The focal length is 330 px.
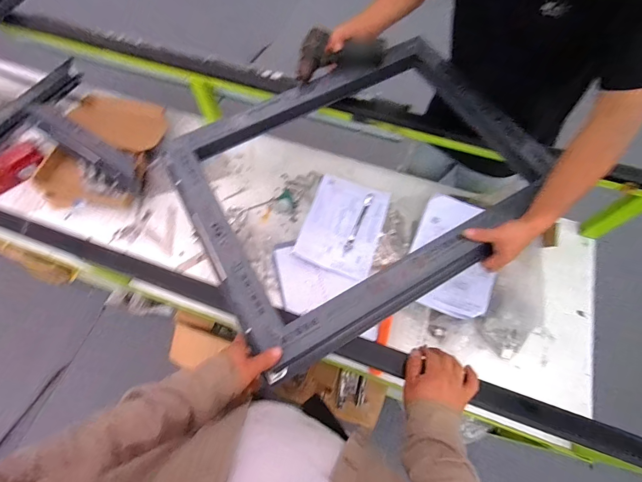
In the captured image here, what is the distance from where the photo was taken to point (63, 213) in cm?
96.9

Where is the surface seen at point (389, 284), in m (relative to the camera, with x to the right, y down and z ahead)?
(0.121, 0.076, 0.577)

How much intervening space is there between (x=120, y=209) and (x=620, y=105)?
1168mm

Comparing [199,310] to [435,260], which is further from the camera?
[199,310]

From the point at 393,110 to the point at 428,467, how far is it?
2.745ft

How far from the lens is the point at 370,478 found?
1.138ft

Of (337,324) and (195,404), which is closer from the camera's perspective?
(195,404)

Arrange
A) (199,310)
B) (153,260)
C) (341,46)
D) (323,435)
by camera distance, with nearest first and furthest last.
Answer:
(323,435) → (341,46) → (153,260) → (199,310)

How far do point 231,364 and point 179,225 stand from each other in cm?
59.8

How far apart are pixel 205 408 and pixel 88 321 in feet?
4.372

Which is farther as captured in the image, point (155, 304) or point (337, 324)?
point (155, 304)

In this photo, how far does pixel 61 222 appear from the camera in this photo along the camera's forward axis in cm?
97.5

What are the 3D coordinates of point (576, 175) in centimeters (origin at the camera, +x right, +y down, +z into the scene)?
(43.1, -11.2, 55.4)

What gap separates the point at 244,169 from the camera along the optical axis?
1.048m

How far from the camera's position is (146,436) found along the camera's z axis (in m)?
0.368

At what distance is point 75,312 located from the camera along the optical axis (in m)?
1.429

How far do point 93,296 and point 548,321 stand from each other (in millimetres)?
1712

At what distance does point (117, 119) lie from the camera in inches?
41.79

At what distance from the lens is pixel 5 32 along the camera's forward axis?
1139 millimetres

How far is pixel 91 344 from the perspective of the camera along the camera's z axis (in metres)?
1.422

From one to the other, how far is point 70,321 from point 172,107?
3.399 ft

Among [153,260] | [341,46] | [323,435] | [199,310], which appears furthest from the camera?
[199,310]

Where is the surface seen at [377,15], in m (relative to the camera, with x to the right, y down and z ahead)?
(0.131, -0.525, 0.763)
